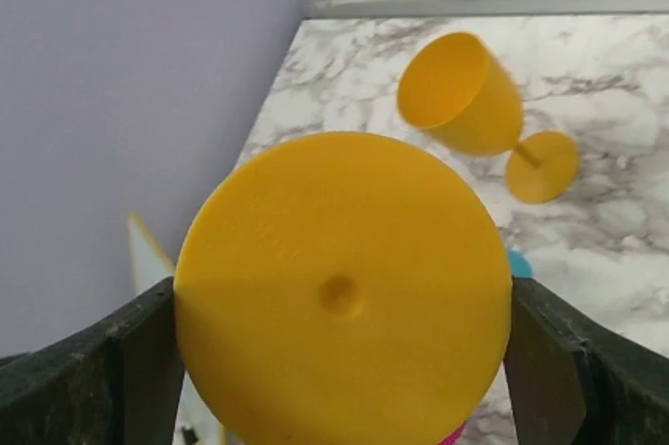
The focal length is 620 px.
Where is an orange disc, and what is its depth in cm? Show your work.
Pixel: (344, 286)
Endpoints: (177, 302), (510, 302)
Size in the image = 510 - 177 = 333 px
Actual size ≈ 7.0 cm
Distance from the camera = focal length · actual size / size in the image = 620 · 7.0 / 333 = 13.0 cm
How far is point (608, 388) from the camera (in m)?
0.08
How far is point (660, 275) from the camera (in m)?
0.47
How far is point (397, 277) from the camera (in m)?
0.13
